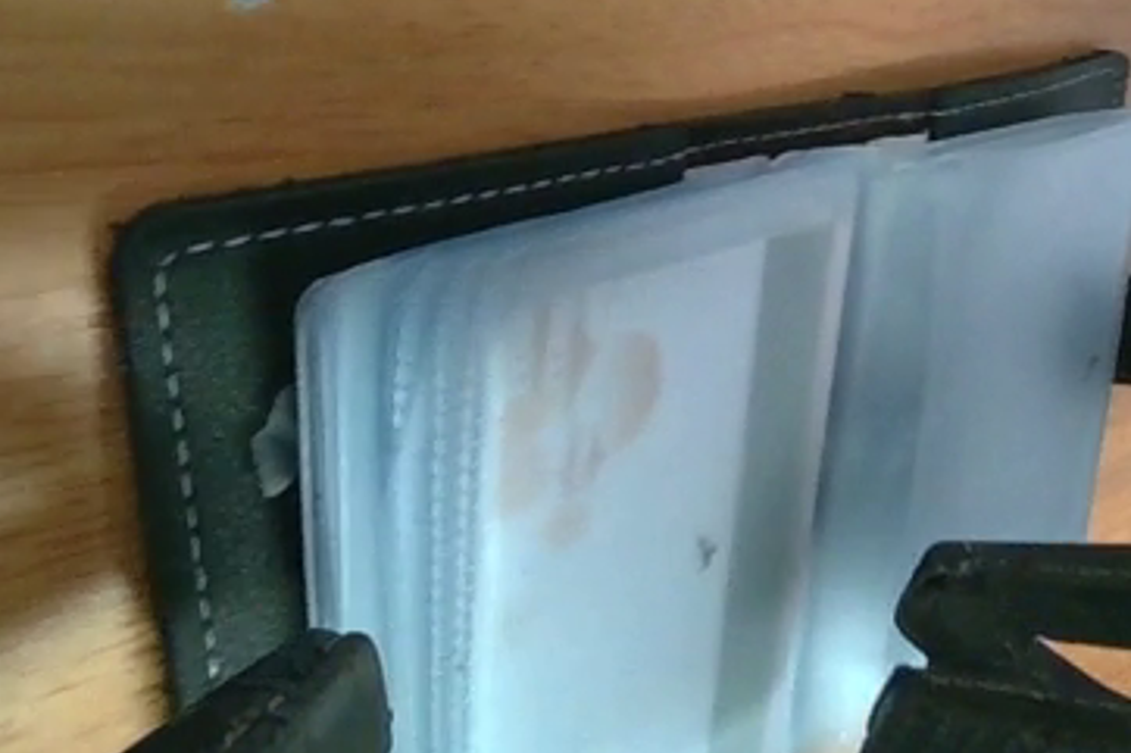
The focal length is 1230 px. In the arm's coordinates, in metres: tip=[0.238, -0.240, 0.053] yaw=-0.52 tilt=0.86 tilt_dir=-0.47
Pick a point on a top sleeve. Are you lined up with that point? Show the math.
Top sleeve: pixel (592, 470)
Where the gripper would land if it went straight down: (505, 537)
Gap right in the image ≈ 0.010 m
Gap up in the image ≈ 0.002 m
Image right, in the arm's axes = (cos(yaw), sin(yaw)) = (cos(-0.52), sin(-0.52)) = (0.868, -0.497)
Image up, in the arm's axes = (-sin(yaw), cos(yaw)) = (0.497, 0.868)
Move = gap right * image right + gap up * image up = 0.010 * (0.868, -0.497) + 0.002 * (0.497, 0.868) = (0.010, -0.003) m
Goal = tip + move = (0.238, -0.240) + (0.010, -0.003) = (0.248, -0.243) m
Distance to move = sqrt(0.010^2 + (-0.003)^2) = 0.010 m
Lined up (within 0.02 m)? 0.010 < 0.02, so yes
